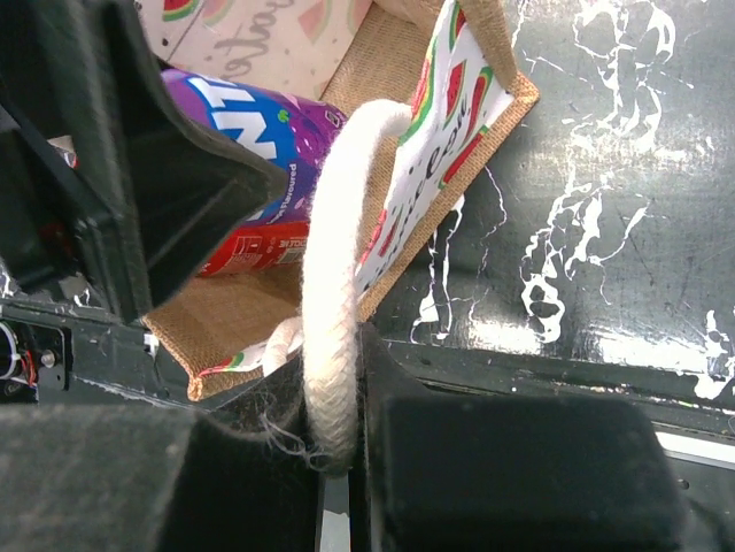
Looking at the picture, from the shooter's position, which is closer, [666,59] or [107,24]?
[107,24]

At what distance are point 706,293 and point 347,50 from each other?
0.276 m

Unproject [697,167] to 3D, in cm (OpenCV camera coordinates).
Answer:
(18.3, -6.3, 24.9)

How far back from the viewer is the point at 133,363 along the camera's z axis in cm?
44.8

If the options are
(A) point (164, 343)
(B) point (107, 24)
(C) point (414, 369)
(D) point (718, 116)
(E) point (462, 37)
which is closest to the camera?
(B) point (107, 24)

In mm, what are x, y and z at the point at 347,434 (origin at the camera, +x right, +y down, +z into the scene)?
(-4, 31, 90)

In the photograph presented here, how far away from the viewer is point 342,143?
0.110 m

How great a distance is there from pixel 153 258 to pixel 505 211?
22.1 centimetres

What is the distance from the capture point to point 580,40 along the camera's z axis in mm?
266

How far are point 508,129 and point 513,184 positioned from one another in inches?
1.35

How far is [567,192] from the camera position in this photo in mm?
276

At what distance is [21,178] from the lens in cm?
11.2

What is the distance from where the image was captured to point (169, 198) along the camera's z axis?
0.139m

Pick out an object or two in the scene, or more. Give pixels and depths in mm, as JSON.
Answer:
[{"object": "bag", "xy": [230, 316], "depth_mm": 262}]

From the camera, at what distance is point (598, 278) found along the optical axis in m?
0.273

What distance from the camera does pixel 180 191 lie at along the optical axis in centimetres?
14.1

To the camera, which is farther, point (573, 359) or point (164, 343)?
point (573, 359)

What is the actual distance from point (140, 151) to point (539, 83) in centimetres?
24.7
